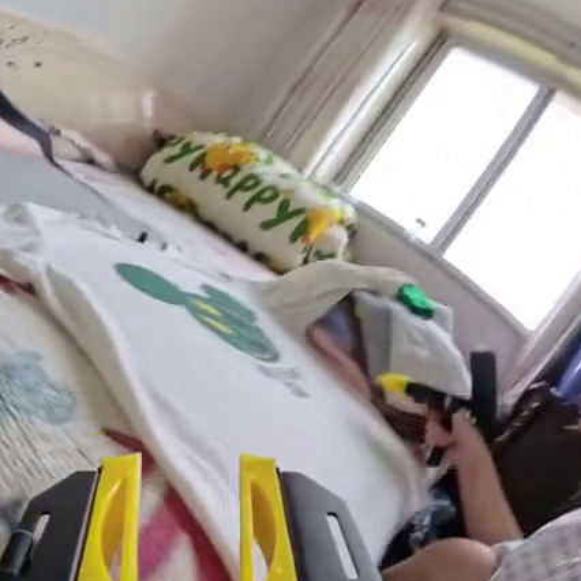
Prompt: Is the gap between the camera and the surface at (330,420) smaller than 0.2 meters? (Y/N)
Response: N

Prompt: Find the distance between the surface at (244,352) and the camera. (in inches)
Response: 19.4 inches

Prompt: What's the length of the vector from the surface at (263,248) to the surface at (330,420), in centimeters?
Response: 135.8 centimeters

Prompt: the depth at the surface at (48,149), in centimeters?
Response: 142.2 centimeters

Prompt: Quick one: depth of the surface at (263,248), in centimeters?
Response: 177.4 centimeters

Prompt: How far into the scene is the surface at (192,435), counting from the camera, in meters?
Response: 0.252 meters

